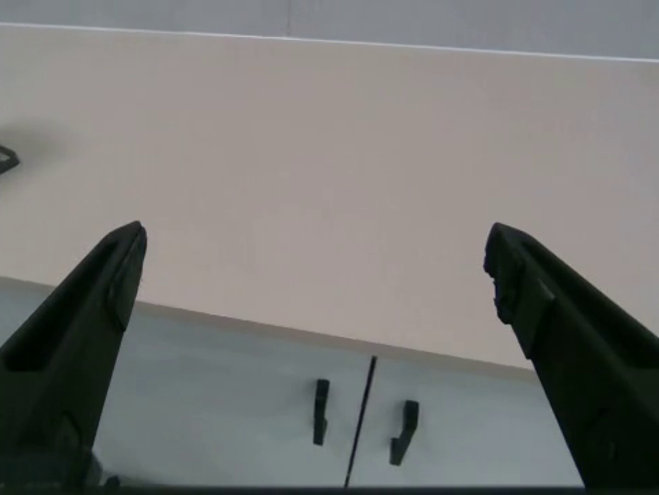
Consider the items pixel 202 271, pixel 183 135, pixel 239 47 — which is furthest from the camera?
pixel 239 47

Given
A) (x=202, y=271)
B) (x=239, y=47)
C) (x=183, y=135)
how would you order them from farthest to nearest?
(x=239, y=47)
(x=183, y=135)
(x=202, y=271)

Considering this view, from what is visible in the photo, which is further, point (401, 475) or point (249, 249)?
point (401, 475)

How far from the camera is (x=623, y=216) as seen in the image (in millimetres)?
414

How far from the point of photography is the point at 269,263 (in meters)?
0.354

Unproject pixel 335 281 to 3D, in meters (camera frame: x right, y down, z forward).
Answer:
(0.003, 0.026, 0.346)

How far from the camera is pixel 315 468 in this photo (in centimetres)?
55.7

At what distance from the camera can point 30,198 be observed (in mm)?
387

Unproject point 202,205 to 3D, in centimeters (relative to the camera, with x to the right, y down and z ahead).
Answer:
(-11.5, -3.7, 39.1)

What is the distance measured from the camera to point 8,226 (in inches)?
14.31

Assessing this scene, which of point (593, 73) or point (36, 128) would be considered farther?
point (593, 73)

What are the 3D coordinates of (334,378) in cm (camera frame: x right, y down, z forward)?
(0.2, 11.4, 39.1)

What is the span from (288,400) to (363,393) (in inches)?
3.25

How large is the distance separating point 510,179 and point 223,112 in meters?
0.306

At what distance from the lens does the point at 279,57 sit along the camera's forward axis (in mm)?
587

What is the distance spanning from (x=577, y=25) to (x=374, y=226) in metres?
0.544

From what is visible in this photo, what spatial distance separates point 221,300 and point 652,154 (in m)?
0.453

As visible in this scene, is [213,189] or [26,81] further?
[26,81]

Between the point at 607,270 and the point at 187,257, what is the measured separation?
0.333m

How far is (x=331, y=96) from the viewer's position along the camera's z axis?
524 millimetres

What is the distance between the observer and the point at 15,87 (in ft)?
1.712

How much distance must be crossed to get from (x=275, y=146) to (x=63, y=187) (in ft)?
0.678

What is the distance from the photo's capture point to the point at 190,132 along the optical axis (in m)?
0.463
